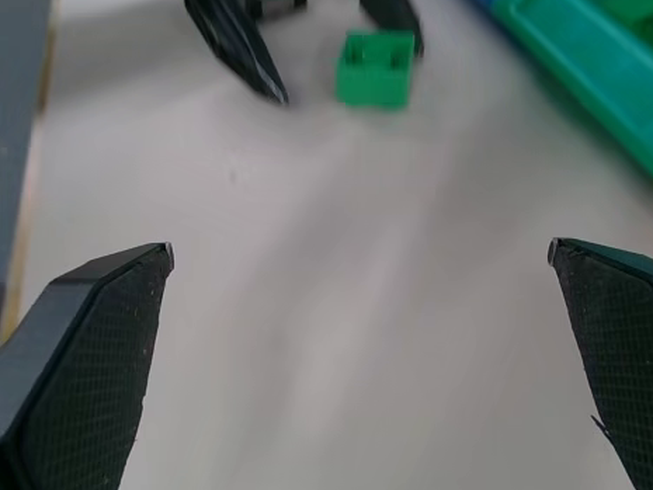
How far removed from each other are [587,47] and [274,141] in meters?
0.140

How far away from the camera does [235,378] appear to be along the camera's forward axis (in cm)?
17.4

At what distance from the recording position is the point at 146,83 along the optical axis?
275mm

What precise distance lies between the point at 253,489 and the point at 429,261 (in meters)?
0.094

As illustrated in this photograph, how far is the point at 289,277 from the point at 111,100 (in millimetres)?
139

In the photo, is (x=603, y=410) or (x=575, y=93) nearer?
(x=603, y=410)

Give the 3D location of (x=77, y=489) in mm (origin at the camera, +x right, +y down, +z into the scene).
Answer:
(-29, 29, 67)

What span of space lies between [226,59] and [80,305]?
0.201 meters

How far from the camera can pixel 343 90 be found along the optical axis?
0.819 ft

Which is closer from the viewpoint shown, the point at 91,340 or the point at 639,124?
the point at 91,340

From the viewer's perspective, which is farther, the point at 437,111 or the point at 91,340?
the point at 437,111

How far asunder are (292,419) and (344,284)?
51 millimetres

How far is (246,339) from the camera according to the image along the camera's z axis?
184mm

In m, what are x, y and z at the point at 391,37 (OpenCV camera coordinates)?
(0.030, -0.095, 0.249)

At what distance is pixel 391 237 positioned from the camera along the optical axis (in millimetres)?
208

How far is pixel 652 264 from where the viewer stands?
80mm

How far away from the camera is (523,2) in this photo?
0.253 m

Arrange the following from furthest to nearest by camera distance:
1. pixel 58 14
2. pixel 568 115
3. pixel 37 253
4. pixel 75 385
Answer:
1. pixel 58 14
2. pixel 568 115
3. pixel 37 253
4. pixel 75 385

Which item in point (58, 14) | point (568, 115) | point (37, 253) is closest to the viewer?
point (37, 253)

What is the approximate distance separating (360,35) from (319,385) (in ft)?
0.526

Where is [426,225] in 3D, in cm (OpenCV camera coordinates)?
(3.8, -0.8, 21.1)

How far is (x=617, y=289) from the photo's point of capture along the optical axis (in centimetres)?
8.2

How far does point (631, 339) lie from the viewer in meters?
0.078
